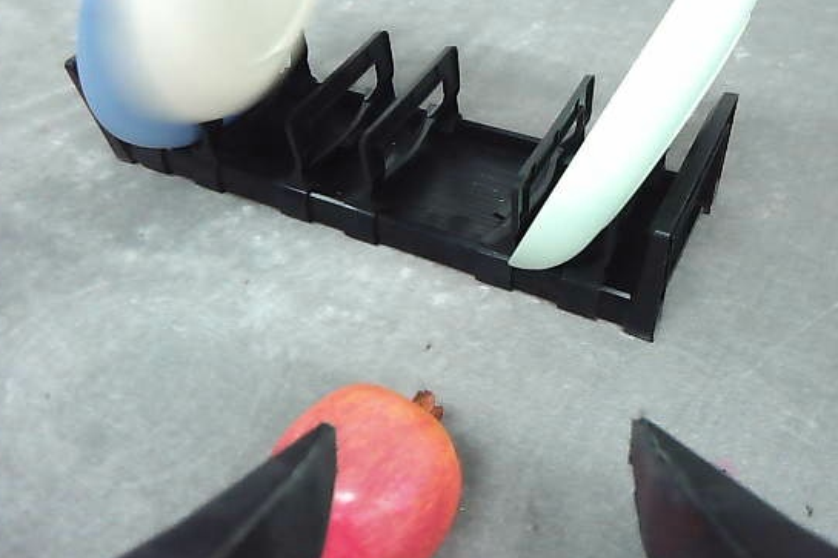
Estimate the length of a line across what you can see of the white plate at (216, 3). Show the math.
True span ≈ 11.3 cm
Edge pixels: (117, 16), (305, 16)
Span in the image = 305 − 117 = 188 px
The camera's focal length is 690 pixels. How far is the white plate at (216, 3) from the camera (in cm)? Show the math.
Depth = focal length × true span / span in the image = 690 × 11.3 / 188 = 41.5 cm
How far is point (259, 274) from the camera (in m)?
0.41
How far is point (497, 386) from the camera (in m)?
0.35
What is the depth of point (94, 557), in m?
0.31
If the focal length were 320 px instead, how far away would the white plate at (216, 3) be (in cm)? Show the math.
Depth = focal length × true span / span in the image = 320 × 11.3 / 188 = 19.2 cm
